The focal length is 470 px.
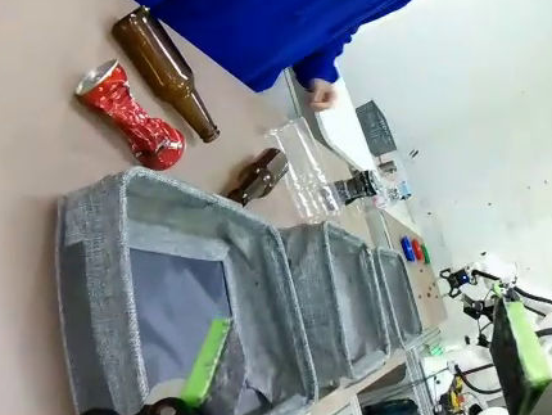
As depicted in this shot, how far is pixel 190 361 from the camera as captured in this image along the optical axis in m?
0.442

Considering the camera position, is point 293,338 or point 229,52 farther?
point 229,52

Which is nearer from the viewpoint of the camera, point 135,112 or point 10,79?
point 10,79

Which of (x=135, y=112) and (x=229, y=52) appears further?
(x=229, y=52)

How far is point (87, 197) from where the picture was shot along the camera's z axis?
324 millimetres

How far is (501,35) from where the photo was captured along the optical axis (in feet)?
8.814

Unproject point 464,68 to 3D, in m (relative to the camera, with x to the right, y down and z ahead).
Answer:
(1.300, -0.956, 2.945)

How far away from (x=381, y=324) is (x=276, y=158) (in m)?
0.362

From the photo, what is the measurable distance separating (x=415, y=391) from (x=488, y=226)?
5.297ft

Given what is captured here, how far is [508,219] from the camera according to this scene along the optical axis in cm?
300.6

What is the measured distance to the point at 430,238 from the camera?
3.287 meters

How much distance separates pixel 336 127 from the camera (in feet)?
4.991

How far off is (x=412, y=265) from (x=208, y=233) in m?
1.999

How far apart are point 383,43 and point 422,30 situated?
0.280m

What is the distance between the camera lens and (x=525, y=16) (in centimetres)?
254.3

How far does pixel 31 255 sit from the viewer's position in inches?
12.70

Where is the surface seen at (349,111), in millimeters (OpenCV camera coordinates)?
(310, -404, 1912)

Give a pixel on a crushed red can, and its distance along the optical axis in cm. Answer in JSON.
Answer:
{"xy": [131, 114], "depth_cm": 44.0}
